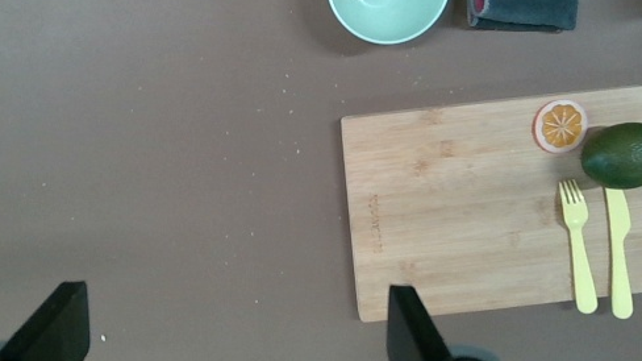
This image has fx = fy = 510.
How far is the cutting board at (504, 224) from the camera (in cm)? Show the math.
Physical span ≈ 23.7 cm
Endpoints: (492, 101), (512, 306)
Apparent span = √((512 - 492)² + (306 - 101)²) = 206 px
Depth = focal length · physical span / apparent span = 510 · 23.7 / 206 = 58.7 cm
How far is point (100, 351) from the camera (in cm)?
60.5
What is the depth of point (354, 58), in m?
0.553
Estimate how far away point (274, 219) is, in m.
0.579
